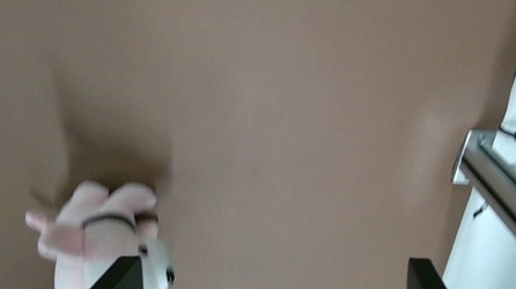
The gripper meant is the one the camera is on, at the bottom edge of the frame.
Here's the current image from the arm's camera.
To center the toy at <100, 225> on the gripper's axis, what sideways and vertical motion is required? Left 7.6 inches, down 2.9 inches
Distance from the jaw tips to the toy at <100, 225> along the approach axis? Around 10.8 inches
